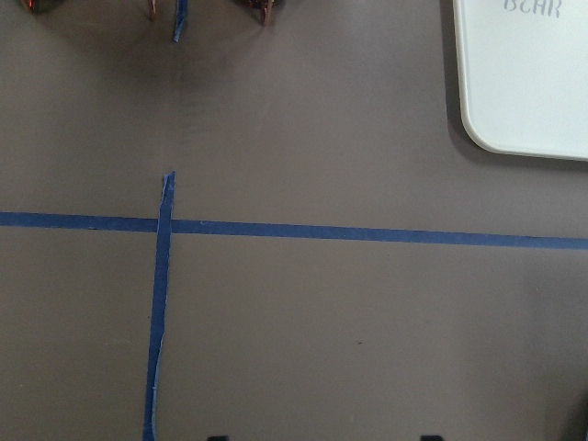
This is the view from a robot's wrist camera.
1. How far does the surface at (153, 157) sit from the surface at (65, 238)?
~0.083 metres
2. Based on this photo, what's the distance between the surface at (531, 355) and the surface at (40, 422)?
~0.361 metres
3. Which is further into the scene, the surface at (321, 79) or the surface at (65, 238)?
the surface at (321, 79)
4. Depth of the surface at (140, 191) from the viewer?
~0.309 metres
